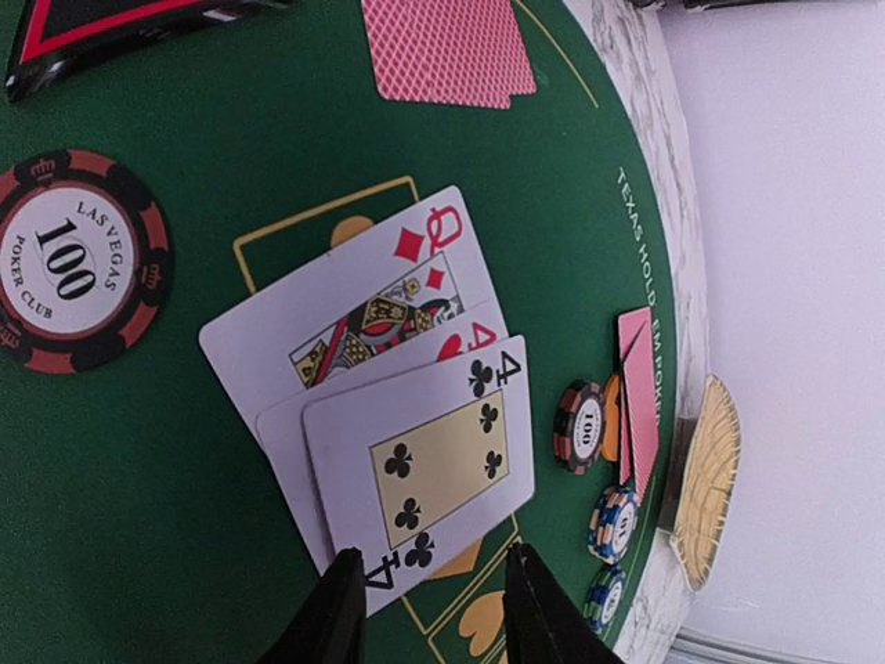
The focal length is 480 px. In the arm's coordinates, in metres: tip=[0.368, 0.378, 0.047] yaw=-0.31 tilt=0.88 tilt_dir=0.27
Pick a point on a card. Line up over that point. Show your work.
Card: pixel (422, 453)
Where the gripper would land: (351, 528)
Offset right in the picture ≈ 0.025 m
Offset up in the picture ≈ 0.016 m
Picture right, in the arm's axes = (cos(yaw), sin(yaw)) = (cos(-0.31), sin(-0.31)) = (0.952, -0.305)
Picture up, in the arm's axes = (-sin(yaw), cos(yaw)) = (0.305, 0.952)
Move = offset right × picture right + offset up × picture up = 0.025 × (0.952, -0.305) + 0.016 × (0.305, 0.952) = (0.029, 0.008) m
New position = tip + move = (0.368, 0.378) + (0.029, 0.008) = (0.397, 0.386) m
Length of the move = √(0.029² + 0.008²) = 0.030 m
Lined up before moving (within 0.02 m)? 0.030 ≥ 0.02, so no
